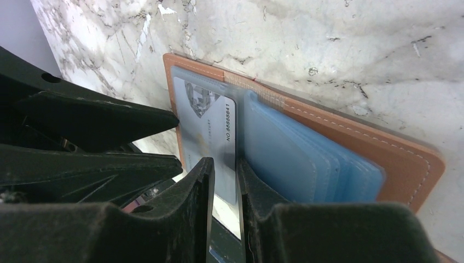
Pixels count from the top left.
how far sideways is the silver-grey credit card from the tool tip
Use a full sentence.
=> The side-to-side move that centers the gripper on the silver-grey credit card is 1.2 cm to the left.
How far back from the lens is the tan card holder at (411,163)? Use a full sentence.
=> Looking through the camera, the tan card holder is about 8.2 cm away.
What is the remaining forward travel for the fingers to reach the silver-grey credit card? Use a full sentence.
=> The approach depth from the fingertips to the silver-grey credit card is about 2.8 cm.
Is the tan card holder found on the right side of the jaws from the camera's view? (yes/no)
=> Yes.
